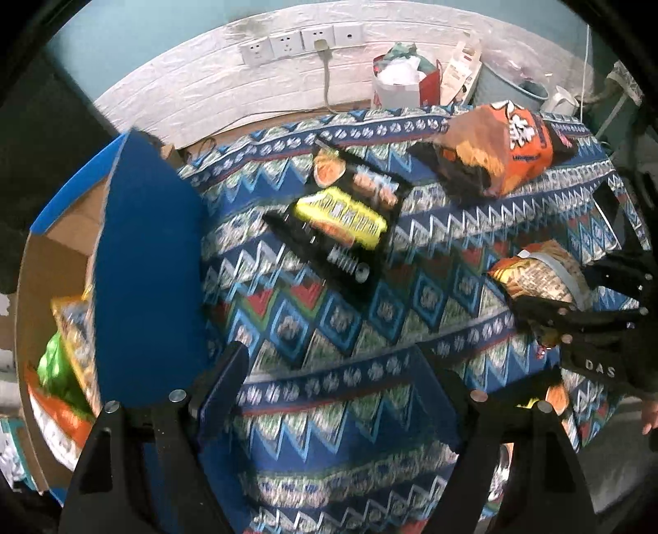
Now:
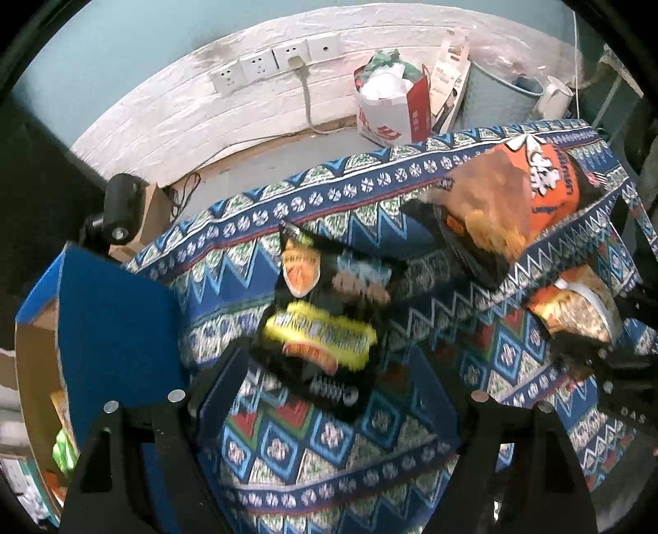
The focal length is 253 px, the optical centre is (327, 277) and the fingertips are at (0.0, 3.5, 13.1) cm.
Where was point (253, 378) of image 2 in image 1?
[274, 258]
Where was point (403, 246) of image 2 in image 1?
[408, 176]
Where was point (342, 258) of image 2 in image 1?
[361, 167]
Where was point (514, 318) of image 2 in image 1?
[501, 248]
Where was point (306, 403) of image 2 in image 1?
[320, 285]
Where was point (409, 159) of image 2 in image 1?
[416, 116]
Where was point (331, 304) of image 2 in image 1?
[352, 192]
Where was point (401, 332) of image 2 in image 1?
[405, 237]
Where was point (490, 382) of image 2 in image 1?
[482, 295]
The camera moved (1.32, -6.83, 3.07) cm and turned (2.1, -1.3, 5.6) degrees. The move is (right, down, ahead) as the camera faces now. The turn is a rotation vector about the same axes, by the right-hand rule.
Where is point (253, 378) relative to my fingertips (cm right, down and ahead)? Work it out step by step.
In image 1: (274, 258)
Lens distortion: too large to triangulate
Depth ~ 14.9 cm
Right of the camera ~ -4.8 cm
Down from the camera ~ 6.6 cm
From the fingertips = (right, down, depth) - fingertips = (-4.8, 6.6, 14.9) - (0.0, 3.5, 13.1) = (-4.8, 3.1, 1.8) cm
Would closing now pinch that exact spot? no
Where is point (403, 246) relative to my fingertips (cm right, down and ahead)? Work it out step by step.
In image 1: (408, 176)
Lens distortion: too large to triangulate
Depth ~ 18.0 cm
Right of the camera ~ 5.6 cm
Down from the camera ~ -2.2 cm
From the fingertips = (right, down, depth) - fingertips = (5.6, -2.2, 18.0) - (0.0, 3.5, 13.1) = (5.6, -5.7, 4.9) cm
Would closing now pinch that exact spot? no
